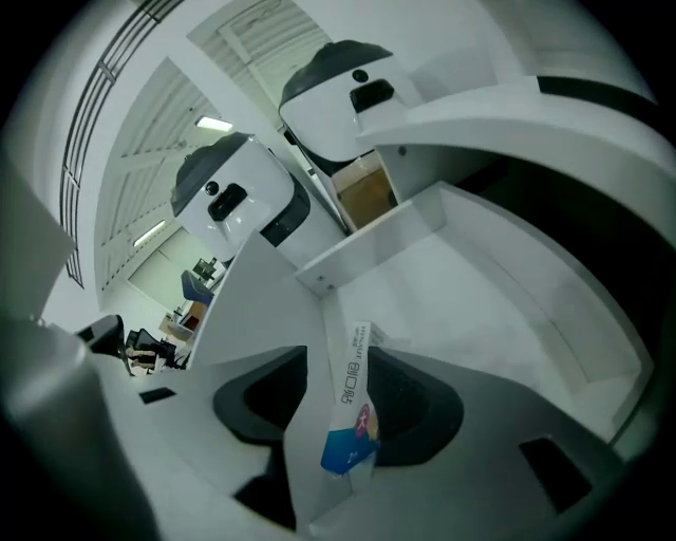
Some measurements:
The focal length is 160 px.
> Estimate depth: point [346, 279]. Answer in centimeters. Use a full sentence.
The distance from the camera to point [346, 279] is 28.8cm.
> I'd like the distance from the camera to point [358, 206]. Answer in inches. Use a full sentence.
The z-distance from the camera to point [358, 206] is 13.4in.
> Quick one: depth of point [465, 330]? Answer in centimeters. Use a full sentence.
Point [465, 330] has a depth from the camera of 14.5cm.
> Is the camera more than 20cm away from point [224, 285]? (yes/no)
No.
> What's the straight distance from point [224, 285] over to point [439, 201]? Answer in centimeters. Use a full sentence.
The estimated distance from point [439, 201] to point [224, 285] is 31.5cm.
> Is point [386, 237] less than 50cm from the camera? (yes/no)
Yes.
